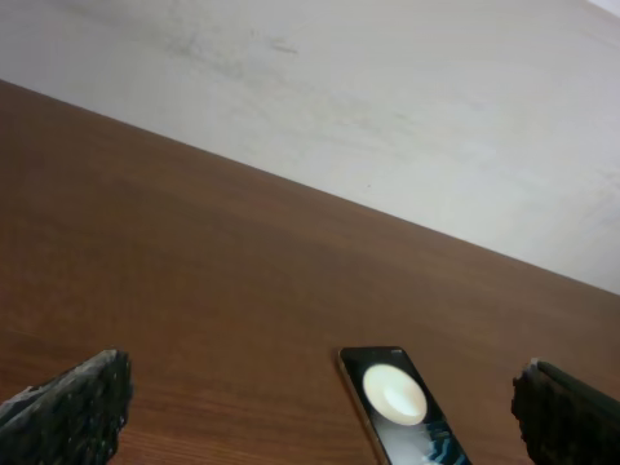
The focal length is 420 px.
**Question:** How far off is the phone at (412, 437) from the fingertips in each gripper direction?
A: 6 cm left, 20 cm down and 14 cm forward
B: 6 cm left, 20 cm up and 14 cm forward
C: 6 cm right, 20 cm up and 14 cm forward
D: 6 cm right, 20 cm down and 14 cm forward
**Answer:** D

